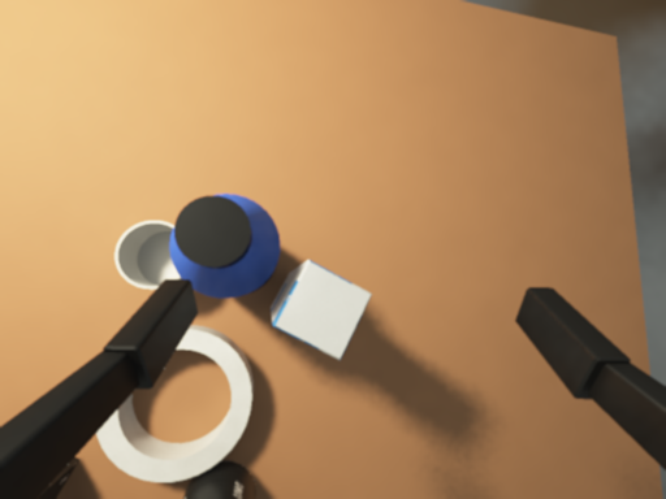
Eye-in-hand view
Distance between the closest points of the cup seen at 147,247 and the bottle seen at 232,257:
0.4 cm
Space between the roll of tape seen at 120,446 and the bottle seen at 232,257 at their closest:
3.2 cm
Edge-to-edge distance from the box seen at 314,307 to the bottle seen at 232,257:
1.2 cm
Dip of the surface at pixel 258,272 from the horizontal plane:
61 degrees
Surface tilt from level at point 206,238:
0 degrees
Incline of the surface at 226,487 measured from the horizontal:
90 degrees
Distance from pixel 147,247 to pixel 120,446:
14.2 cm
